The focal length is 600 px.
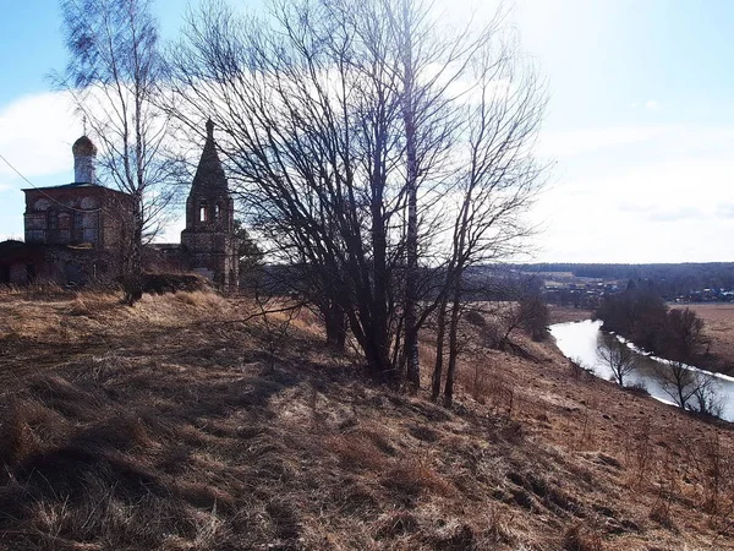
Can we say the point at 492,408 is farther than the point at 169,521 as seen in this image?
Yes

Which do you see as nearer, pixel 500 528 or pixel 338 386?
pixel 500 528

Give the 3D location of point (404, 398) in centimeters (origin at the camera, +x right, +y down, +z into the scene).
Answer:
(49, 163, 800)

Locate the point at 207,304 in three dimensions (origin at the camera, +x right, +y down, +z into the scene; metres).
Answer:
(-3.71, 0.67, 14.03)

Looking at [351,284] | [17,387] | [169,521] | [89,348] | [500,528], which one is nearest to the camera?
[169,521]

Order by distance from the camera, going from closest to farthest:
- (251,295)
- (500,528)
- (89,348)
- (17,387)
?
(500,528), (17,387), (89,348), (251,295)

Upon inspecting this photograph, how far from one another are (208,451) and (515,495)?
252cm

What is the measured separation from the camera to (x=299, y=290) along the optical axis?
33.9 ft

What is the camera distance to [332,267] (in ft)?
31.8

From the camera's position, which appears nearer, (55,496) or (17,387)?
(55,496)

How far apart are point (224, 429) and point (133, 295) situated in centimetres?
772

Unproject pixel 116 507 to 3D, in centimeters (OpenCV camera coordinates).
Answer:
(-141, 131, 341)

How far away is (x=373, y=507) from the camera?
4.03 m

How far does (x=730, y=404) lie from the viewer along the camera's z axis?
2641cm

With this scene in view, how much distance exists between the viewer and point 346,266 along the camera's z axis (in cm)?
953

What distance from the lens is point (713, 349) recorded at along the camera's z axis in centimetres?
4081

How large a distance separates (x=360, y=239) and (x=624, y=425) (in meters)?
7.75

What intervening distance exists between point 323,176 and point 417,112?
1.81 metres

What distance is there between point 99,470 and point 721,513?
18.2 ft

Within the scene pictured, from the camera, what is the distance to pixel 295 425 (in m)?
5.38

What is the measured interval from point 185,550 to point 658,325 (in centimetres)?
4317

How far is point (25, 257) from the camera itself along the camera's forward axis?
84.3 ft

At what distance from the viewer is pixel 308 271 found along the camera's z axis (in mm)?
9992
